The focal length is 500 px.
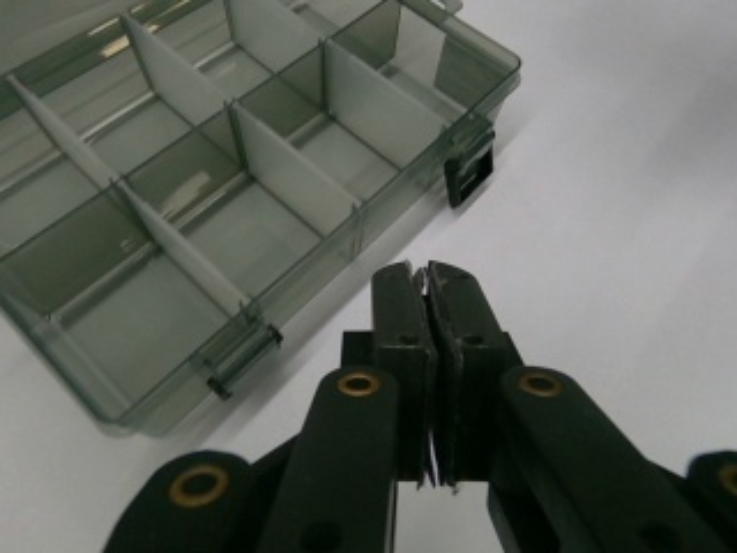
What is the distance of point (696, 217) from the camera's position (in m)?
0.22

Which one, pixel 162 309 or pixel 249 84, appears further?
pixel 249 84

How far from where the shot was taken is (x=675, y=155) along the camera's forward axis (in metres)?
0.24

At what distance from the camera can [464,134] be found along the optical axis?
190mm

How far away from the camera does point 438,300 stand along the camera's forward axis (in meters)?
0.09

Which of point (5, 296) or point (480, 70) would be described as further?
point (480, 70)

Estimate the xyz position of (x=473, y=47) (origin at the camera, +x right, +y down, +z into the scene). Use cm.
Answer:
(4.4, -9.6, 20.8)

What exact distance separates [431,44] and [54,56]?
0.15 metres

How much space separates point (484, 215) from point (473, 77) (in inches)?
2.39

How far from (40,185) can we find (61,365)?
10.2 cm

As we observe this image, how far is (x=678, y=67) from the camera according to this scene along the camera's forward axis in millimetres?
267

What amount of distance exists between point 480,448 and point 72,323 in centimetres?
16.0

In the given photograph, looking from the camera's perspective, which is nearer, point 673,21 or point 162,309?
point 162,309

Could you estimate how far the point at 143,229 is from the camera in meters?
0.18

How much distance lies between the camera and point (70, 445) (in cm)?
16.3

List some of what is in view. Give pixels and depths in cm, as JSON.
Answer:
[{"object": "compartment box", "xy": [166, 194], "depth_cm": 18.3}]

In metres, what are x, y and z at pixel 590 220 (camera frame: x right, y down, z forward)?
(0.098, -0.025, 0.219)

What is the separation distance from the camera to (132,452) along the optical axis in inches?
6.45
